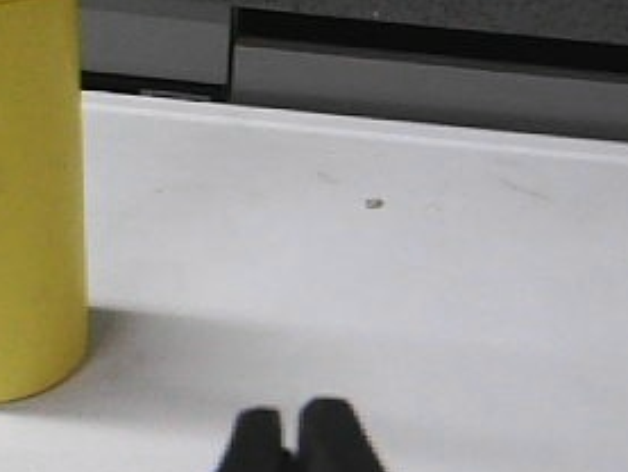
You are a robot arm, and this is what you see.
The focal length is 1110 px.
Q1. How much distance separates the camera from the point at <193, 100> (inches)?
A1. 23.9 in

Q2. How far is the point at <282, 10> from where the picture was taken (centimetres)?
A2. 55.4 cm

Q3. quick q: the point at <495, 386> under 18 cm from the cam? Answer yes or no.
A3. No

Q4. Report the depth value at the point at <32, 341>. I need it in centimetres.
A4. 36.5 cm

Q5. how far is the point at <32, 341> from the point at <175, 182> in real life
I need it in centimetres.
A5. 16.4 cm

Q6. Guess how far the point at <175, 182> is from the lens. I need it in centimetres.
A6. 51.6 cm

